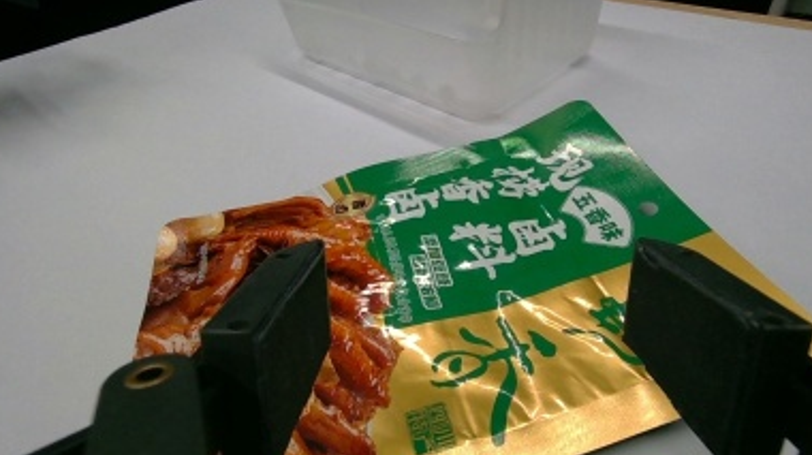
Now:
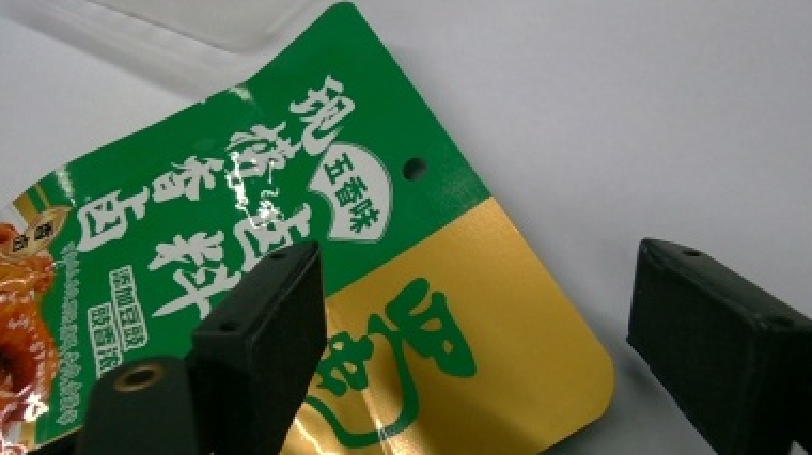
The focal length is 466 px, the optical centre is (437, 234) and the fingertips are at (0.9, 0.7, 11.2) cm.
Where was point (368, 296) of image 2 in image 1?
[624, 278]
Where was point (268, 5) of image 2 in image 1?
[494, 95]
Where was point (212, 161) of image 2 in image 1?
[483, 182]
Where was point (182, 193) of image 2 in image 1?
[466, 197]
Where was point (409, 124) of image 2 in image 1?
[639, 182]
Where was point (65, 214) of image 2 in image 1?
[372, 197]
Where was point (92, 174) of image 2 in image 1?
[389, 175]
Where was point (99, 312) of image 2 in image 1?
[417, 259]
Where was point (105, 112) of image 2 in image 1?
[370, 142]
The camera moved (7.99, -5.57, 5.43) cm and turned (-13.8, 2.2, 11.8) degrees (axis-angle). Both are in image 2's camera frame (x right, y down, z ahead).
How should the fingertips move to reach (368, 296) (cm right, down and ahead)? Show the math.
Match in image 1: (624, 278)
Lens distortion: small
With the camera's turn undone = (624, 278) rotated by (13.8, -2.2, -11.8) degrees = (600, 128)
Parallax in x = 600 - 368 = 232 px
Pixels from centre = 600 - 437 = 163 px
Depth = (focal length * move right - pixels from centre * move ahead) / parallax = (466 * 7.99 - 163 * 5.43) / 232 = (3723.34 - 885.09) / 232 = 2838.25 / 232 = 12.2 cm
Right of the camera = (x - centre x) * depth / focal length = (368 - 437) * 12.2 / 466 = -1.8 cm
Down from the camera = (y - centre y) * depth / focal length = (296 - 234) * 12.2 / 466 = 1.6 cm
From the fingertips = (right, down, depth) - fingertips = (-1.8, 1.6, 12.2) - (0.9, 0.7, 11.2) = (-2.7, 0.9, 1.0) cm
Between the fingers? maybe
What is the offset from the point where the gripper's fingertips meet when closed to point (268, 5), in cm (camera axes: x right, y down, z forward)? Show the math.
Match in image 1: (494, 95)
Lens distortion: small
With the camera's turn undone = (494, 95) rotated by (13.8, -2.2, -11.8) degrees = (436, -46)
Parallax in x = 436 - 268 = 168 px
Pixels from centre = 436 - 437 = -1 px
Depth = (focal length * move right - pixels from centre * move ahead) / parallax = (466 * 7.99 - (-1) * 5.43) / 168 = (3723.34 - (-5.43)) / 168 = 3728.77 / 168 = 22.2 cm
Right of the camera = (x - centre x) * depth / focal length = (268 - 437) * 22.2 / 466 = -8.1 cm
Down from the camera = (y - centre y) * depth / focal length = (5 - 234) * 22.2 / 466 = -10.9 cm
From the fingertips = (right, down, depth) - fingertips = (-8.1, -10.9, 22.2) - (0.9, 0.7, 11.2) = (-9.0, -11.6, 11.0) cm
Between the fingers? no
